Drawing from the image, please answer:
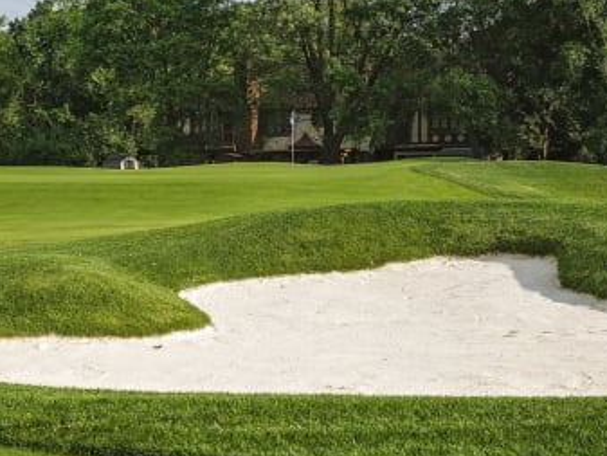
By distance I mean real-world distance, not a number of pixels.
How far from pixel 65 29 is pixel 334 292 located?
57.6 meters

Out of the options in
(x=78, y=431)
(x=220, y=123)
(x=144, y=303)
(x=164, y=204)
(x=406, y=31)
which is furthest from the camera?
(x=220, y=123)

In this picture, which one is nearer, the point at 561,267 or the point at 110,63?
the point at 561,267

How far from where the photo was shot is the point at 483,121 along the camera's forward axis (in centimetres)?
5721

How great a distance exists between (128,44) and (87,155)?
26.5ft

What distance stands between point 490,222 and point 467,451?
1204 cm

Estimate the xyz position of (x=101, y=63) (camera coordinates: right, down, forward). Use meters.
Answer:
(-13.71, -11.14, 65.60)

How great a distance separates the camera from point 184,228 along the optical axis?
729 inches

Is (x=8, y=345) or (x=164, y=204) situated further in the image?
(x=164, y=204)

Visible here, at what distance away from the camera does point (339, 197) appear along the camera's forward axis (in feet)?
98.3

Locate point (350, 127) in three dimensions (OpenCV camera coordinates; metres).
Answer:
(2.86, -6.33, 62.06)

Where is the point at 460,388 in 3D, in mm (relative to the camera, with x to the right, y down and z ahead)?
(1502, 1548, 10004)

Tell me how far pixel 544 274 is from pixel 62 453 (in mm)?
11114

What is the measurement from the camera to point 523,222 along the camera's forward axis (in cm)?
1818

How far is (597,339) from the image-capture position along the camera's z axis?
12495mm

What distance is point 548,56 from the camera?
5793 cm

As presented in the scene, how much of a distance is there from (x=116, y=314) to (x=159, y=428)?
564 centimetres

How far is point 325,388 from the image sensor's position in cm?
1001

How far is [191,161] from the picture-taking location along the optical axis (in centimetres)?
6883

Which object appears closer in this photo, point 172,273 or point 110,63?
point 172,273

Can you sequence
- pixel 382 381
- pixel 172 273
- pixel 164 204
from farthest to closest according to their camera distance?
pixel 164 204
pixel 172 273
pixel 382 381

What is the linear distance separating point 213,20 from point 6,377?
183 feet

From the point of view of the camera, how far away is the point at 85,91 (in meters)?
67.1
